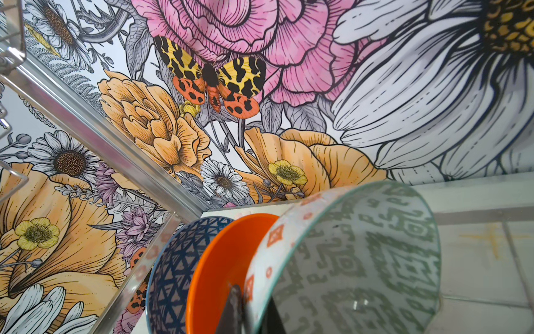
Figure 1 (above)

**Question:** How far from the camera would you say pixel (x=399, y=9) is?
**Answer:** 164 mm

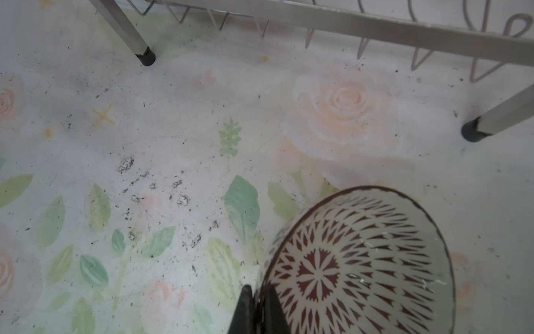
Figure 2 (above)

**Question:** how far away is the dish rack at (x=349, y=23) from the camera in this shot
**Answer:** 111 mm

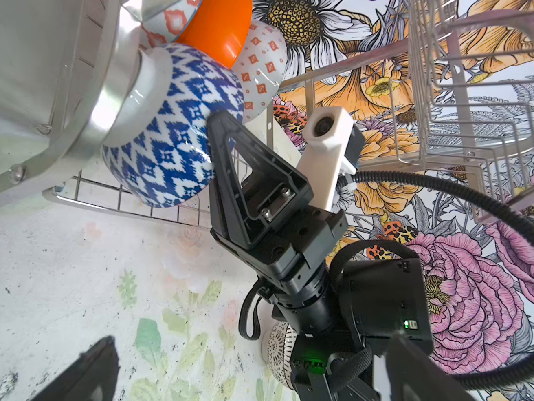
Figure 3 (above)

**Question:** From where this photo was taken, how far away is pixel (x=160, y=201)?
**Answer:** 184 mm

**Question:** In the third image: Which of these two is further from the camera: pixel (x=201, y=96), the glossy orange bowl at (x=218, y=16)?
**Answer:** the glossy orange bowl at (x=218, y=16)

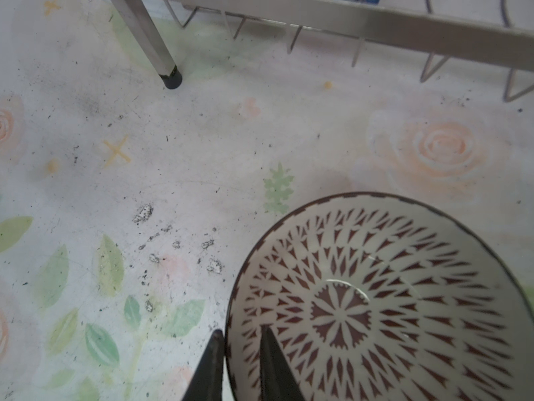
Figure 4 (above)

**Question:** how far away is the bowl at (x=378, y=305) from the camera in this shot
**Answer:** 131 mm

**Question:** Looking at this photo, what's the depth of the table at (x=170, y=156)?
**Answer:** 176 mm

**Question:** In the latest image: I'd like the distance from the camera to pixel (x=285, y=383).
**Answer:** 61 mm

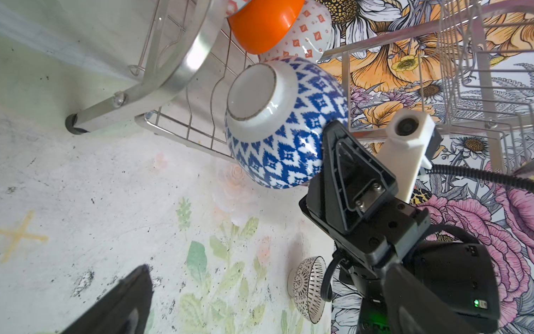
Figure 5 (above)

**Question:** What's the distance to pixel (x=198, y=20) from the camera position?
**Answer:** 118 mm

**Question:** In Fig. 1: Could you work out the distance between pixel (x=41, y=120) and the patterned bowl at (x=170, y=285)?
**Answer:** 508 mm

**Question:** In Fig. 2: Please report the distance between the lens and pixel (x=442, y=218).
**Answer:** 159 mm

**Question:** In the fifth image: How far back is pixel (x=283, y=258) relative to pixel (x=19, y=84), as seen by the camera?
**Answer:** 338 mm

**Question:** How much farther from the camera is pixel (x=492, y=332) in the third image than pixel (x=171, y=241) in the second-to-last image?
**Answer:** 544 mm

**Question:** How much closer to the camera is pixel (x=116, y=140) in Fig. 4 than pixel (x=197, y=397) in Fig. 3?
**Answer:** 166 mm

